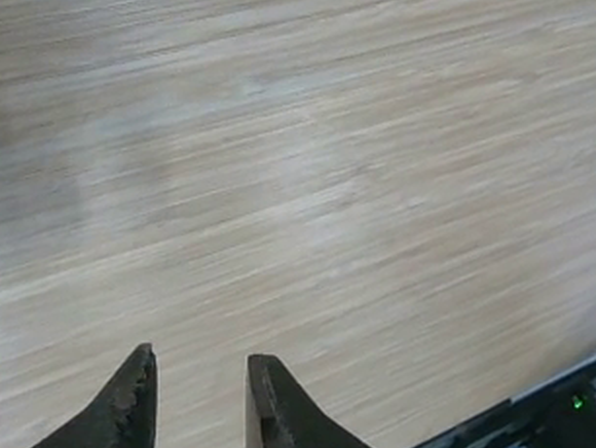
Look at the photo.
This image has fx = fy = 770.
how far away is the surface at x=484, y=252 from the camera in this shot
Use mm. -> 295mm
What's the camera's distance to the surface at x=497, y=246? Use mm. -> 298mm
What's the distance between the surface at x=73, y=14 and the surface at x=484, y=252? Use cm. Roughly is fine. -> 21cm
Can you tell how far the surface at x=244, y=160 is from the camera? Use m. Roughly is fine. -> 0.17m
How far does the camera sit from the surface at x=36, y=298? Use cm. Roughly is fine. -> 17cm
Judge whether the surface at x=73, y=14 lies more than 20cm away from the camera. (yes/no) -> No
